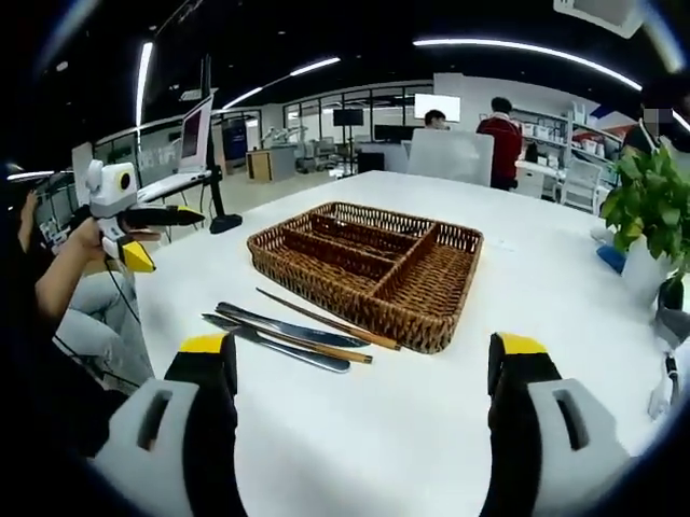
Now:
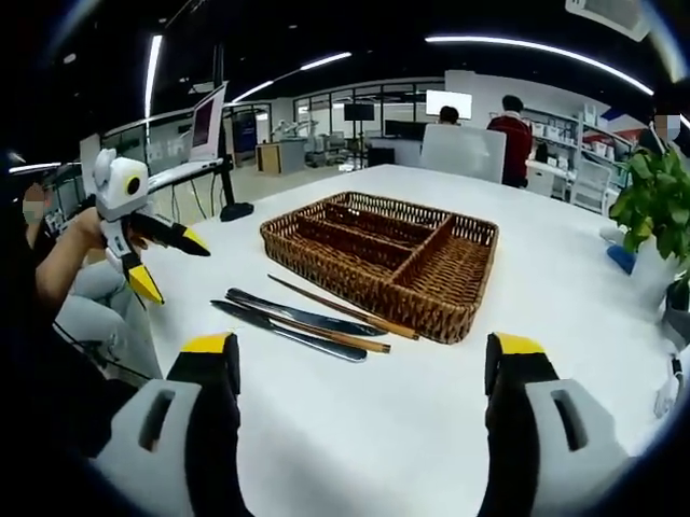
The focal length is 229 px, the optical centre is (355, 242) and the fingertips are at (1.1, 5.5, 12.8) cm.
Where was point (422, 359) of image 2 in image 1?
[404, 369]
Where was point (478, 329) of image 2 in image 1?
[461, 337]
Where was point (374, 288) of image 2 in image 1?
[355, 301]
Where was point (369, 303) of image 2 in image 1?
[352, 315]
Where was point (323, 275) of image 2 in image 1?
[308, 288]
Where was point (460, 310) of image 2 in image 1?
[438, 322]
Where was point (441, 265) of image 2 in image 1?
[425, 274]
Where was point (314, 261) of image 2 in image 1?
[298, 275]
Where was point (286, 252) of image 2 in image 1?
[272, 266]
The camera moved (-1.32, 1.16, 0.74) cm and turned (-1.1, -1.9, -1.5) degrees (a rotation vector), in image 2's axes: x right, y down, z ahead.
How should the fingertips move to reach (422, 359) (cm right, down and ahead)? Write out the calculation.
In image 1: (404, 369)
Lens distortion: too large to triangulate
Depth by eye ≈ 19.7 cm
Right of the camera ≈ 6.5 cm
Down from the camera ≈ 11.5 cm
Offset = (right, down, depth) − fingertips = (6.5, 11.5, 19.7) − (1.1, 5.5, 12.8) = (5.4, 6.0, 6.9) cm
Between the fingers? no
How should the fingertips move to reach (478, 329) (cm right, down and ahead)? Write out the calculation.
In image 1: (461, 337)
Lens distortion: too large to triangulate
Depth by eye ≈ 22.4 cm
Right of the camera ≈ 14.1 cm
Down from the camera ≈ 10.1 cm
Offset = (right, down, depth) − fingertips = (14.1, 10.1, 22.4) − (1.1, 5.5, 12.8) = (13.0, 4.6, 9.6) cm
Between the fingers? no
